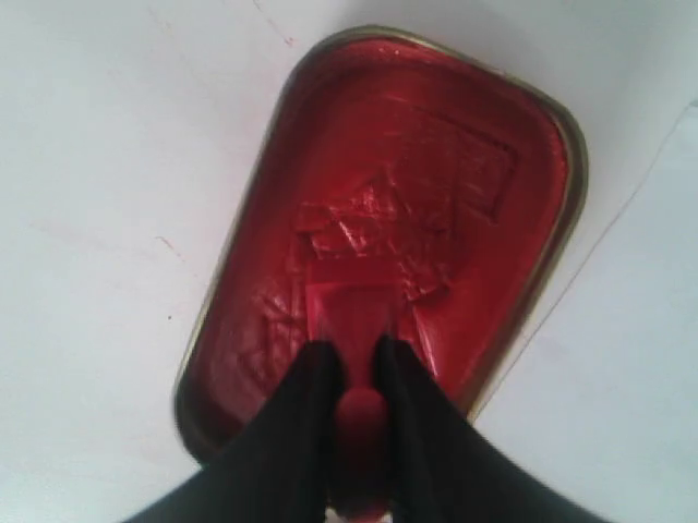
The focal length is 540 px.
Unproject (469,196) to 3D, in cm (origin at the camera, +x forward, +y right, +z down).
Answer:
(14.8, 3.4, -1.1)

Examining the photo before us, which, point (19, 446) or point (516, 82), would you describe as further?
point (19, 446)

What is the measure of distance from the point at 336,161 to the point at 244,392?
2.96 inches

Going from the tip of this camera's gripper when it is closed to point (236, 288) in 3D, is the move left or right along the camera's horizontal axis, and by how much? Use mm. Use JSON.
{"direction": "left", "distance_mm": 34}

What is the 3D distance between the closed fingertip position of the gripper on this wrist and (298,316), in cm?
4.2

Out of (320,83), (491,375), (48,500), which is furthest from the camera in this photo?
(48,500)

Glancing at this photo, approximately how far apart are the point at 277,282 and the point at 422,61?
0.072 meters

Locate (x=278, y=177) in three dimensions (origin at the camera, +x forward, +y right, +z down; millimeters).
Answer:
(146, -19, -16)

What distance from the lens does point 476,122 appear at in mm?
142

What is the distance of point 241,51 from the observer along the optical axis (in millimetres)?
146

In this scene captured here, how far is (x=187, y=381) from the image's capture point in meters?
0.159

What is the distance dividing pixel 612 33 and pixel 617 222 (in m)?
0.055

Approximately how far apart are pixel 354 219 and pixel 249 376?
2.27 inches

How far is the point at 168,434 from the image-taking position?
0.586 ft

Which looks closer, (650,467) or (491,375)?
(491,375)

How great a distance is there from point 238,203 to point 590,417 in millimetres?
136

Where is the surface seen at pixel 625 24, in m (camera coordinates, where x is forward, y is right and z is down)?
(0.148, 0.076, -0.058)

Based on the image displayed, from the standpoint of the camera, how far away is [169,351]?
0.170m

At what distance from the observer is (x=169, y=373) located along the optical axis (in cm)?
17.3

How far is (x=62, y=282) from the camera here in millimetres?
163

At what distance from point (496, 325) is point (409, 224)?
1.56 inches

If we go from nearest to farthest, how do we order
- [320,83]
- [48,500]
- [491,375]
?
[320,83] < [491,375] < [48,500]

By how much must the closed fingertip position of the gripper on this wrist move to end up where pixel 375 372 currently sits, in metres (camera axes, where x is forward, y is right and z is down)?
(-0.014, 0.004, -0.005)

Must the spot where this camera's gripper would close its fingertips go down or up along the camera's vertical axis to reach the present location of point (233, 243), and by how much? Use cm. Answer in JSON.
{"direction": "up", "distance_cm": 3.0}

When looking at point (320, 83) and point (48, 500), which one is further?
point (48, 500)

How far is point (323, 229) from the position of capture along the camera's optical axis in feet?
0.496

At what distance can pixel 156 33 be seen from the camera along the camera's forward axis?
0.143 meters
